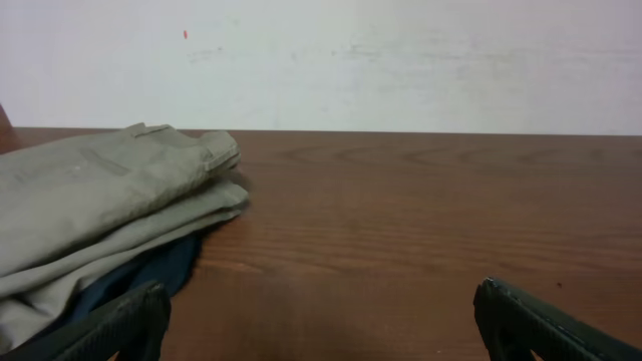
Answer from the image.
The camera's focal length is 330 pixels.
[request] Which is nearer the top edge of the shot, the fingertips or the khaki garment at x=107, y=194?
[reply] the khaki garment at x=107, y=194
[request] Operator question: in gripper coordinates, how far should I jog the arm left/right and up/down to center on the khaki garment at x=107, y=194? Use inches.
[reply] 7.1 inches to the left, 2.2 inches down
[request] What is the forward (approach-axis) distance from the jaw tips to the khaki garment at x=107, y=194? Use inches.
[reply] 6.6 inches
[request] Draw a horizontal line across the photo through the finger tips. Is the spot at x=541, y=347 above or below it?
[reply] below
